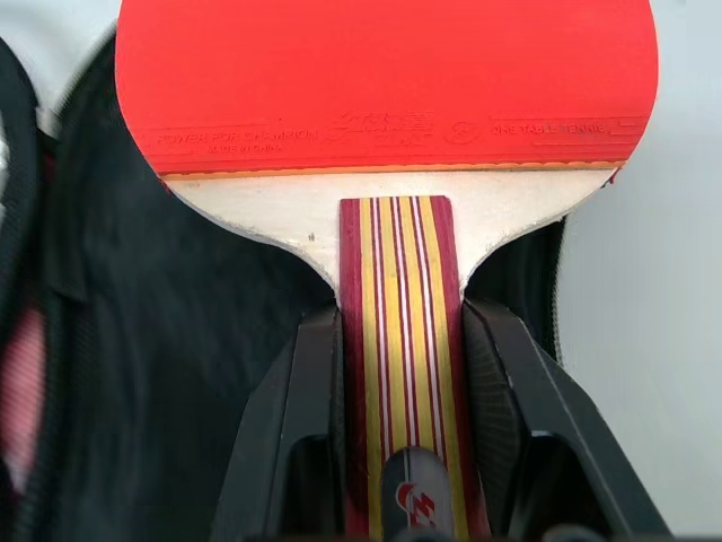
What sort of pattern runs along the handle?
Lengthwise stripes
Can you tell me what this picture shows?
A gripper's dark jaws hold the striped handle of a table tennis paddle with red rubber, above a black fabric case on a pale surface.
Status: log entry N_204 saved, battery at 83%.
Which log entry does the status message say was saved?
The saved log entry is N_204.
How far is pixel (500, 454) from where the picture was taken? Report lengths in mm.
about 65 mm
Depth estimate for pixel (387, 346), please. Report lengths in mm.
about 83 mm
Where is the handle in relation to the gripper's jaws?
Between the two jaws
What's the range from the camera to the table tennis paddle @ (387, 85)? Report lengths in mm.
about 109 mm
